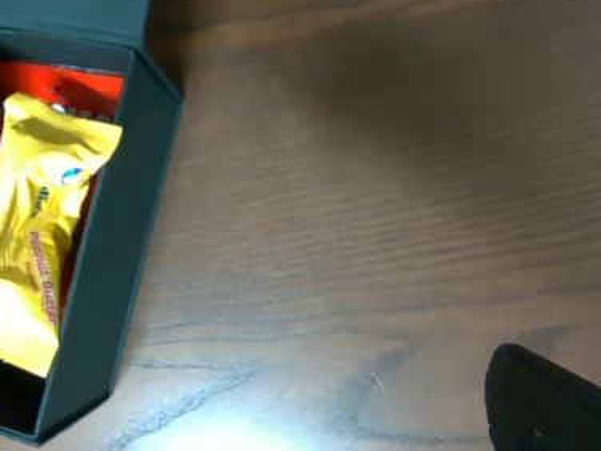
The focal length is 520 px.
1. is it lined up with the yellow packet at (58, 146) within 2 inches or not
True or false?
False
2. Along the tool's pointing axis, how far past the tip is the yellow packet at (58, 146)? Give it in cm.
14.8 centimeters from the fingertips.
